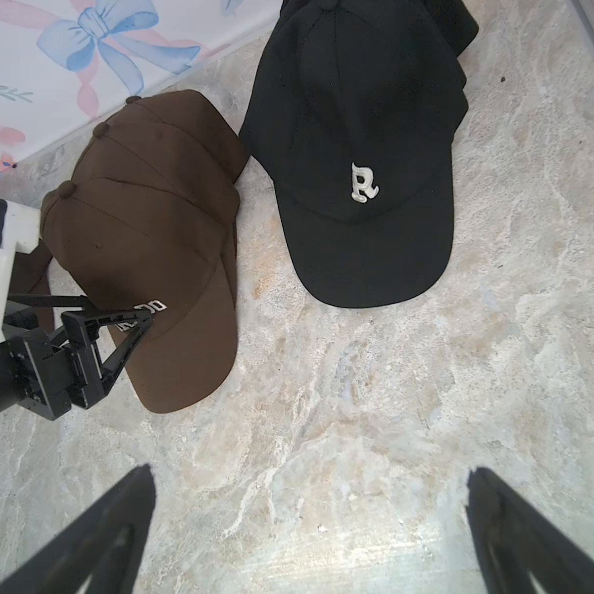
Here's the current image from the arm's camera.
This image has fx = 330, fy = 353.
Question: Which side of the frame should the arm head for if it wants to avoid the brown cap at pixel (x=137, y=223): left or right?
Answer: right

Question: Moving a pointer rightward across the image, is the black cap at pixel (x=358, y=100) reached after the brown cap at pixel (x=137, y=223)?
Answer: yes

